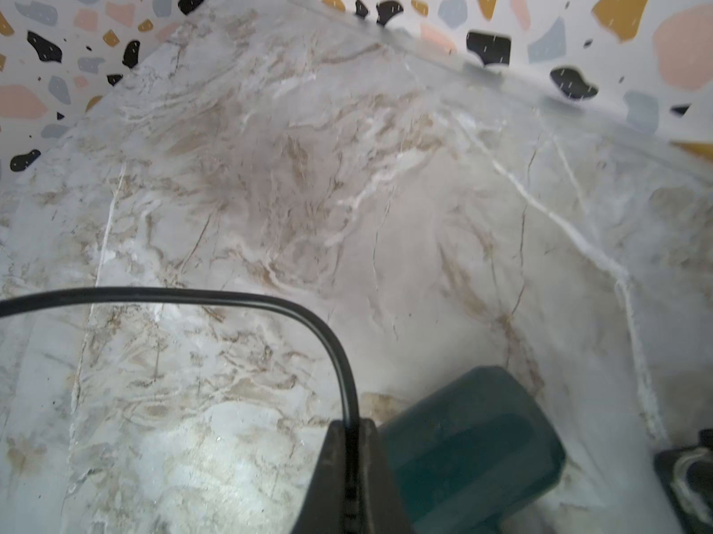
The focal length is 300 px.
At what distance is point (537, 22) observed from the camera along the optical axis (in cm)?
29.3

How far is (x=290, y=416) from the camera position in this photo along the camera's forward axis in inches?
10.29

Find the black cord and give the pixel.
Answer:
(208,295)

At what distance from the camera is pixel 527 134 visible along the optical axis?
306 mm

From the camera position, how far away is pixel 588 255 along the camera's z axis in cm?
25.8

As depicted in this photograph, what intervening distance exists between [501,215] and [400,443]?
208mm

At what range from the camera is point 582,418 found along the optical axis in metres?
0.223

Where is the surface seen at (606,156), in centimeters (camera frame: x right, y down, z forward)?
(23.4, -9.6, 28.3)

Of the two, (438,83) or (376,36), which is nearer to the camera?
(438,83)

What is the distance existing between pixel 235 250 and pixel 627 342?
14.23 inches

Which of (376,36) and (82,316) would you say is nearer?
(82,316)

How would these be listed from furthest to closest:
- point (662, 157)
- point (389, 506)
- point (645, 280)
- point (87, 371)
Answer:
point (87, 371)
point (662, 157)
point (645, 280)
point (389, 506)

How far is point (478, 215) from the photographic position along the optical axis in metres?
0.289

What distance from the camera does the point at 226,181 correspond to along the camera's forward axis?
36.4cm

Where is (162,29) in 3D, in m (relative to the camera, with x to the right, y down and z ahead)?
(-0.360, -0.412, 0.548)

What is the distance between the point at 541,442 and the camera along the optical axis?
167 millimetres

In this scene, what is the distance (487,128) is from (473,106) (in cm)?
3.2

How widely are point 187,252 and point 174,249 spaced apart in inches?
0.77
